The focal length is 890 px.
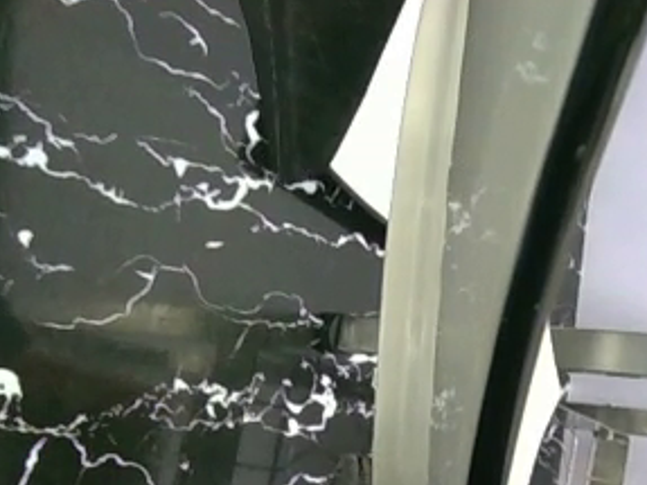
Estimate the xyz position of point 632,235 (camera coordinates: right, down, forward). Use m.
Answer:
(0.258, -0.007, 0.721)

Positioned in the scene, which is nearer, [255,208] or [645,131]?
[255,208]

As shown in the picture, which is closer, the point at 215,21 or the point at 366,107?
the point at 215,21

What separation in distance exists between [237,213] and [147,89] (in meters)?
0.072

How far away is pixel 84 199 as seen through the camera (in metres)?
0.373

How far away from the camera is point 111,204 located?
382 mm

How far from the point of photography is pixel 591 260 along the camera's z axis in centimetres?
74.0

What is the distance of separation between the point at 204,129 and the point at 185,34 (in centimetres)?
4.1

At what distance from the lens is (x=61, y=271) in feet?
1.192

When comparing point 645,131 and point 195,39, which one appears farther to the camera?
point 645,131

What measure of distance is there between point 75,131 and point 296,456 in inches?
7.88

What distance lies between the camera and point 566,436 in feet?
2.170

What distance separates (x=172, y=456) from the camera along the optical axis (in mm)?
403

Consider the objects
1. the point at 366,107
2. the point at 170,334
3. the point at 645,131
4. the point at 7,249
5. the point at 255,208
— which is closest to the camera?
the point at 7,249

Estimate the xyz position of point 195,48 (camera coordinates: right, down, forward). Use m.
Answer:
(-0.056, -0.085, 0.419)

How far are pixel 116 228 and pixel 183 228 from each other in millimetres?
36

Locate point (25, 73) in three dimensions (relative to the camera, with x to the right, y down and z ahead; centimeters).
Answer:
(-11.0, -6.2, 35.5)

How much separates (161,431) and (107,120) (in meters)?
0.135

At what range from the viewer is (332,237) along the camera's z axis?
0.491 metres

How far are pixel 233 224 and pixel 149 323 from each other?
67 millimetres

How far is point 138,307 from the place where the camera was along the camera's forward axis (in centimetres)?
39.1

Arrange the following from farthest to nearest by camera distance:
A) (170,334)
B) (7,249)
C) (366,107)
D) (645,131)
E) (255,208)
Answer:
1. (645,131)
2. (366,107)
3. (255,208)
4. (170,334)
5. (7,249)

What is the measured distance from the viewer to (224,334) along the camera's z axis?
42.7 cm
